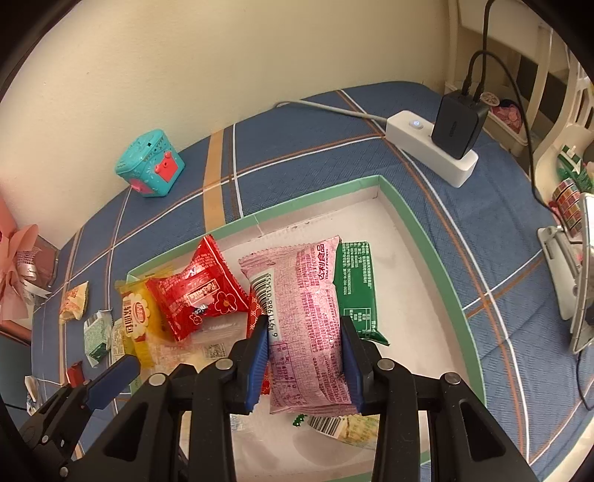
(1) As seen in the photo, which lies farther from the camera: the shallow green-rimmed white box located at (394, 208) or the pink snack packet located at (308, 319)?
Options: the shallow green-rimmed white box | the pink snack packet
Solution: the shallow green-rimmed white box
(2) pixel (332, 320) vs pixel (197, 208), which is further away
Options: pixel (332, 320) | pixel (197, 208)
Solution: pixel (197, 208)
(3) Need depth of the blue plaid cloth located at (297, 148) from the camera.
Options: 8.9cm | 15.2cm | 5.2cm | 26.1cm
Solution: 26.1cm
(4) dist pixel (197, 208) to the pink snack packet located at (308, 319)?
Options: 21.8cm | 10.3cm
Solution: 21.8cm
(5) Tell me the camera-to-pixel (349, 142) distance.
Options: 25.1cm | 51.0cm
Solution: 25.1cm
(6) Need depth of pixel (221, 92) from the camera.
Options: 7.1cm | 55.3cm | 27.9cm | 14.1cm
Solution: 27.9cm
